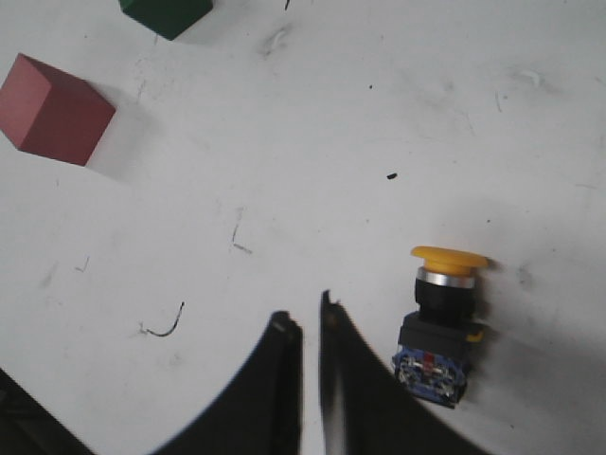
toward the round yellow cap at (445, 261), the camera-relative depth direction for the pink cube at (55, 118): closer
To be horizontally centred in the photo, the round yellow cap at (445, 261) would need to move left.
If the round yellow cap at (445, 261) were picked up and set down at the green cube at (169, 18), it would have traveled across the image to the left.
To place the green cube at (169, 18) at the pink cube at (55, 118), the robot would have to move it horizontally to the left in the image.
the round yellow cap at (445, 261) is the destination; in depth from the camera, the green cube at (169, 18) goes closer
